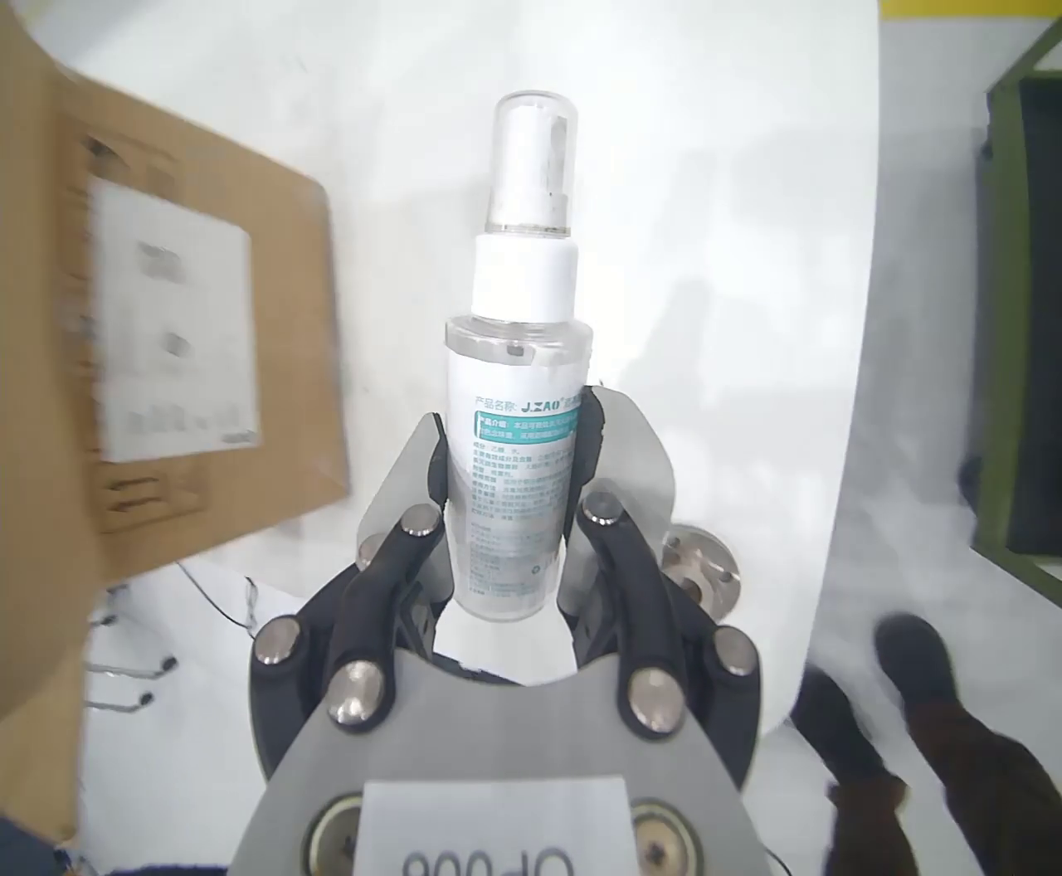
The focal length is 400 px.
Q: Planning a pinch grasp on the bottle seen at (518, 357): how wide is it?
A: Looks like 3.4 centimeters.
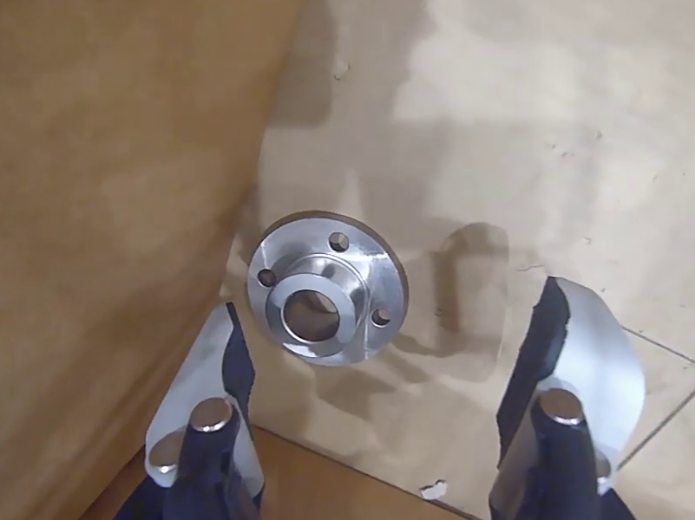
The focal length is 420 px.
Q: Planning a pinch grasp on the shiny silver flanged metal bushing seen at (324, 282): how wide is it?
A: Looks like 5.6 centimeters.
